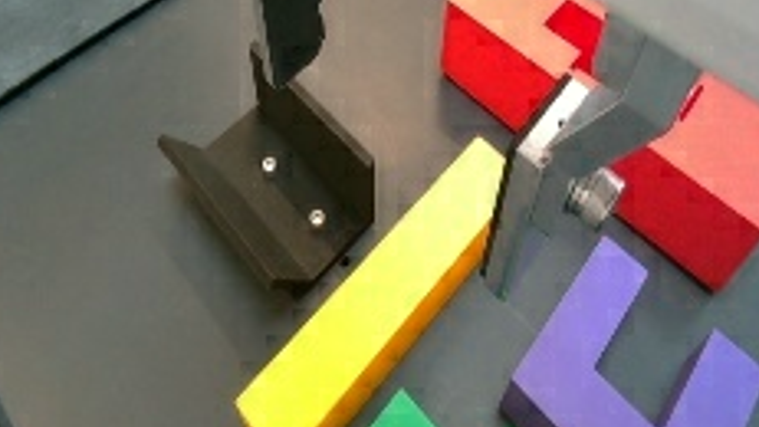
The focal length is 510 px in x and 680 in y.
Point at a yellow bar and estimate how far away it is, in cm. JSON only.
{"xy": [372, 316], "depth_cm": 28.1}
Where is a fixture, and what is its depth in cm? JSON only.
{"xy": [274, 192], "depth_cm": 35.6}
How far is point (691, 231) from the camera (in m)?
0.316
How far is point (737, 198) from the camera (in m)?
0.293
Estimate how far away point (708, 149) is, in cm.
31.0
